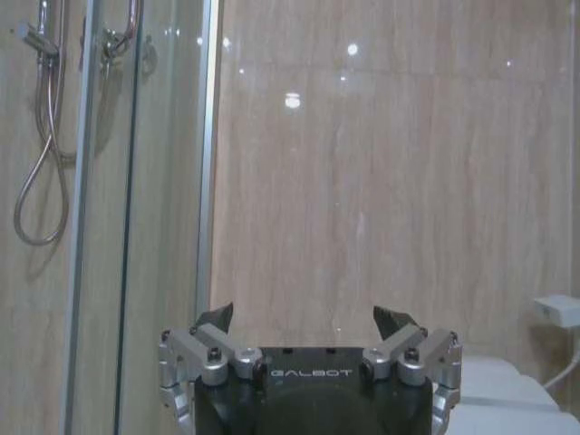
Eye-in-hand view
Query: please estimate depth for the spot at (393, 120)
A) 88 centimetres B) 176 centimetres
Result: A)
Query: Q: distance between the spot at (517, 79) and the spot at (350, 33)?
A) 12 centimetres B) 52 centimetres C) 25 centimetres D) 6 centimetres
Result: B)
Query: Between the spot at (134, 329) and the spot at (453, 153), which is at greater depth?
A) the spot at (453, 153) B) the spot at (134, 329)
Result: A)
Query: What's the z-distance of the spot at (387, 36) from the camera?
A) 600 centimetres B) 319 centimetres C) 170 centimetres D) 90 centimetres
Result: D)
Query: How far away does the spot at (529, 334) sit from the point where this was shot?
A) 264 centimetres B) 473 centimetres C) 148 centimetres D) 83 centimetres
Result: D)
